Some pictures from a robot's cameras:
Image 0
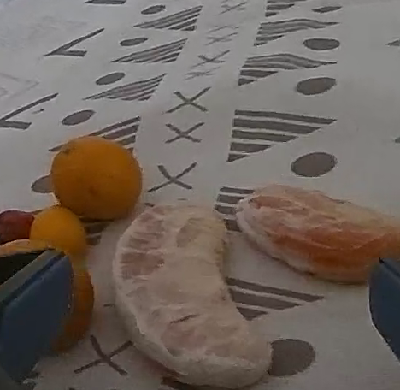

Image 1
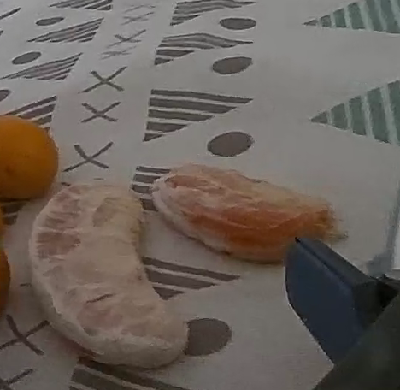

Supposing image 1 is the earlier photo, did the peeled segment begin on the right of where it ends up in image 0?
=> no
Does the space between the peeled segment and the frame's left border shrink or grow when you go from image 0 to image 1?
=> shrink
